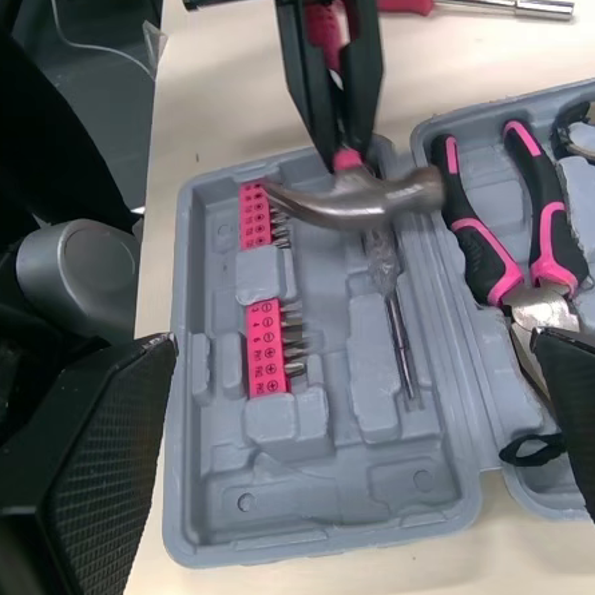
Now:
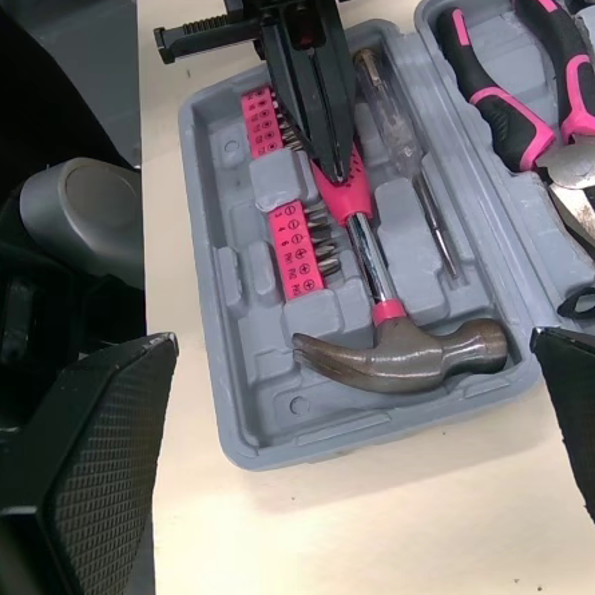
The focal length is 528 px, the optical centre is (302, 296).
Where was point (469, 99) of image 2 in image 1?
[450, 226]
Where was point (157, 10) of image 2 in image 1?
[178, 83]
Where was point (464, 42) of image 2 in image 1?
[453, 170]
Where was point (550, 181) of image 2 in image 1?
[512, 320]
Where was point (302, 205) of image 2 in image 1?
[279, 303]
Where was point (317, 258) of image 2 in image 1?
[285, 359]
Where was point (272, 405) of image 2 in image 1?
[220, 499]
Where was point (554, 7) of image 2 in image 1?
[538, 152]
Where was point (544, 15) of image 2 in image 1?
[529, 157]
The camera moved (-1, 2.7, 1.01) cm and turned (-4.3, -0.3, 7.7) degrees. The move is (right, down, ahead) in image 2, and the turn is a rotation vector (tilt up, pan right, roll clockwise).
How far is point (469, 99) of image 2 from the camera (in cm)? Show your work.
In image 1: (450, 226)
Lens distortion: small
Corrected for the turn = (450, 226) rotated by (4.3, 0.3, -7.7) degrees = (442, 165)
Shift in y = 165 - 99 = 66 px
Pixels from centre = 165 - 296 = -131 px
Depth = (focal length * move down - pixels from centre * move ahead) / shift = (528 * 2.7 - (-131) * 1.01) / 66 = (1425.6 - (-132.31)) / 66 = 1557.91 / 66 = 23.6 cm
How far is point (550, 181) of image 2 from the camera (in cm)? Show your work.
In image 1: (512, 320)
Lens distortion: small
Corrected for the turn = (512, 320) rotated by (4.3, 0.3, -7.7) degrees = (514, 252)
Shift in y = 252 - 181 = 71 px
Pixels from centre = 252 - 296 = -44 px
Depth = (focal length * move down - pixels from centre * move ahead) / shift = (528 * 2.7 - (-44) * 1.01) / 71 = (1425.6 - (-44.44)) / 71 = 1470.04 / 71 = 20.7 cm
